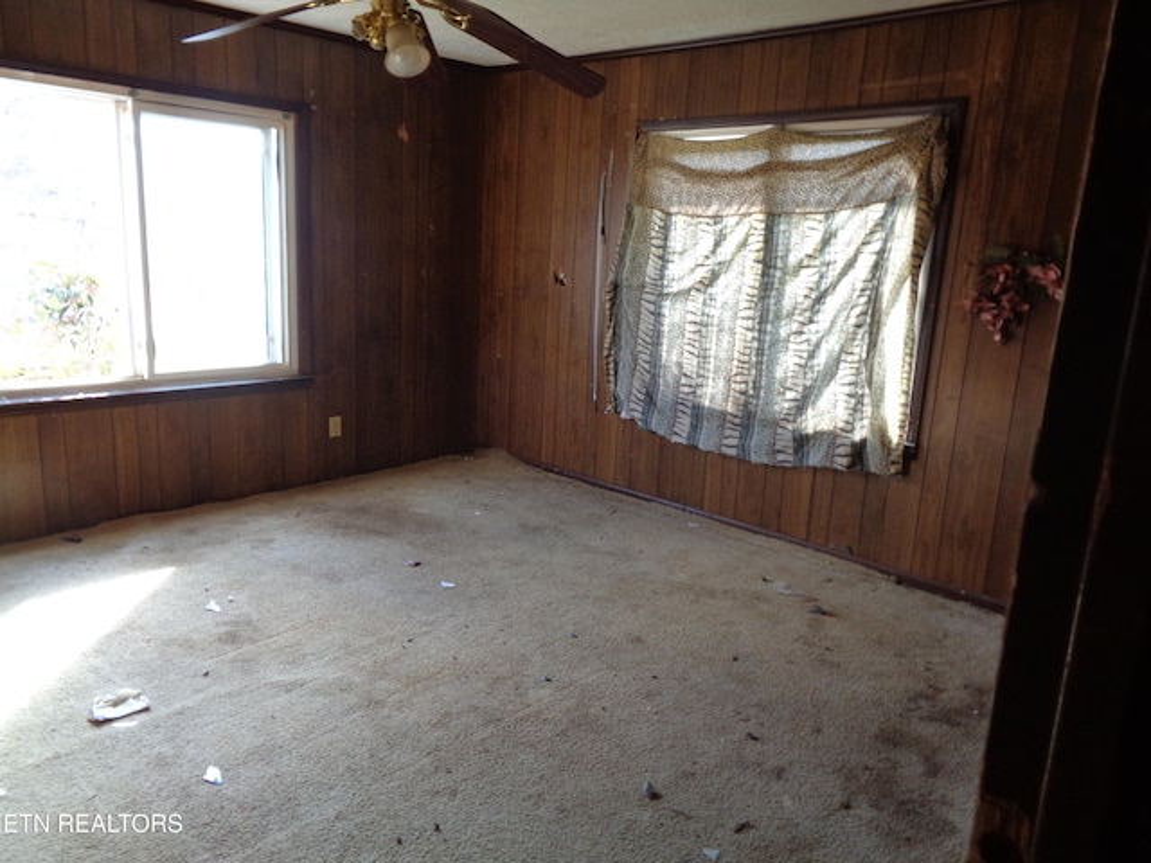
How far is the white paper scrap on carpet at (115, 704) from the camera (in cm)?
240.4
